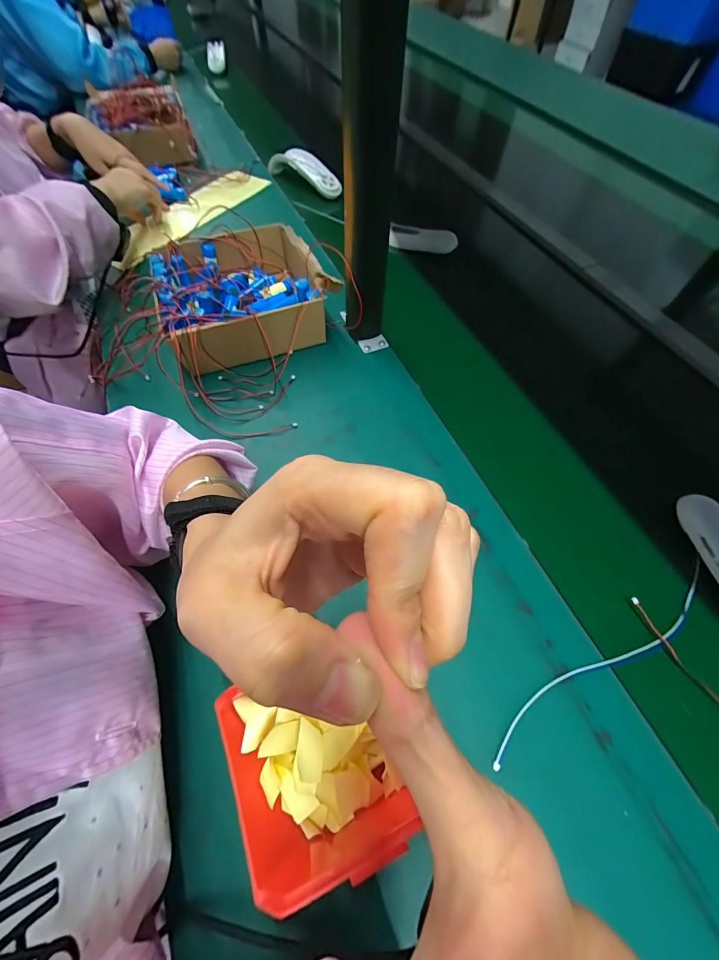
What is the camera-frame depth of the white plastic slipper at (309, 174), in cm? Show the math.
Edge pixels: (270, 158), (342, 190)
Real span across the line of sight ≈ 16.3 cm
Apparent span = √((342 − 270)² + (190 − 158)²) = 79 px
Focal length ≈ 350 px
Depth = focal length × real span ÷ apparent span = 350 × 16.3 ÷ 79 = 72.2 cm
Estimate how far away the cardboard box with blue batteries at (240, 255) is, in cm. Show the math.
Edge pixels: (171, 335), (325, 333)
Real span across the line of sight ≈ 21.9 cm
Apparent span = √((325 − 171)² + (335 − 333)²) = 154 px
Depth = focal length × real span ÷ apparent span = 350 × 21.9 ÷ 154 = 49.8 cm
